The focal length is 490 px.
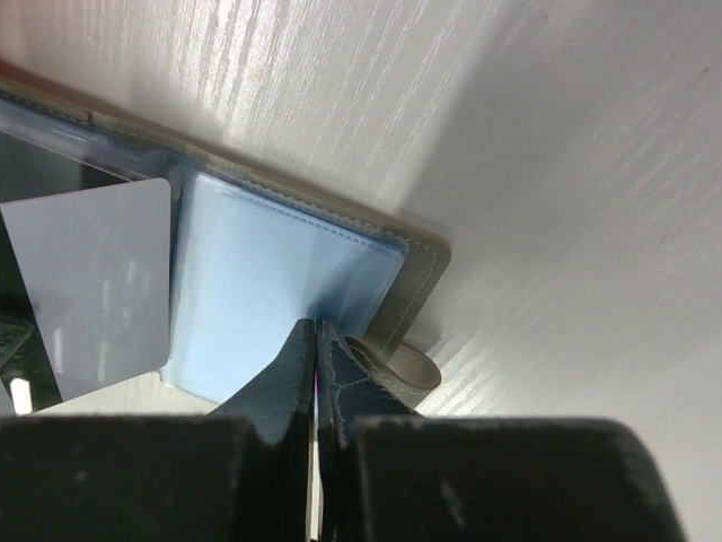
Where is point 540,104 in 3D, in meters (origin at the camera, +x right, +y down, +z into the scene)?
(0.038, -0.036, 0.107)

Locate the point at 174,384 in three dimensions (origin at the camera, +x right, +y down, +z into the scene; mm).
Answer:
(-74, 45, 186)

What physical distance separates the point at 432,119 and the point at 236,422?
9.4 cm

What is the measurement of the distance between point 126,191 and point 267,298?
2.04 inches

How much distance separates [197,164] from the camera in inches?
5.03

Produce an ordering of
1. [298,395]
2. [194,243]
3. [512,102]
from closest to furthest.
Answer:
[298,395], [512,102], [194,243]

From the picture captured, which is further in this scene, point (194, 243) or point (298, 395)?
point (194, 243)

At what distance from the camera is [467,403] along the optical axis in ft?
0.563

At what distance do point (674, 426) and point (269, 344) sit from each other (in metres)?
0.132

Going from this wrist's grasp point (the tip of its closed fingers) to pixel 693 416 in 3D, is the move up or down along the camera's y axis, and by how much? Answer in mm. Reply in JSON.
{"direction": "down", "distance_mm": 27}

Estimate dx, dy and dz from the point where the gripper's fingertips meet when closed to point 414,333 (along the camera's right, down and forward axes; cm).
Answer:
(3.1, 0.2, 0.7)

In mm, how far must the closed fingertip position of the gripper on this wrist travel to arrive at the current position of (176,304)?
47

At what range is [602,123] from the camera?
108mm

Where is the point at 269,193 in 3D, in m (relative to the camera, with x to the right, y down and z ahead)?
(-0.025, -0.021, 0.130)

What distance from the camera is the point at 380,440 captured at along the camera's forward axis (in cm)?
3.3

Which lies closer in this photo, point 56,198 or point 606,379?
point 56,198

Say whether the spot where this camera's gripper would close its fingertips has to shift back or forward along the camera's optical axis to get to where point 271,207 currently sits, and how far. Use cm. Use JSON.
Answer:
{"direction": "back", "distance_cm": 1.9}

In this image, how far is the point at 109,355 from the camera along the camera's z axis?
0.480ft

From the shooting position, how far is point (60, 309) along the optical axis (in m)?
0.125

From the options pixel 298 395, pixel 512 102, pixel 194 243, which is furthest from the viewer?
pixel 194 243

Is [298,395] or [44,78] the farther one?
[44,78]

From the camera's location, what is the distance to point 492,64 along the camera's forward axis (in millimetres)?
104

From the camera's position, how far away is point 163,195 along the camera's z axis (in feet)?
0.403

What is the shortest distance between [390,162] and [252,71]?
0.128ft

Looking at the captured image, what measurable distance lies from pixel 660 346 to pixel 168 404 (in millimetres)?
182

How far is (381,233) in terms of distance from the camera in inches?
5.24

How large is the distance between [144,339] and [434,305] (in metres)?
0.092
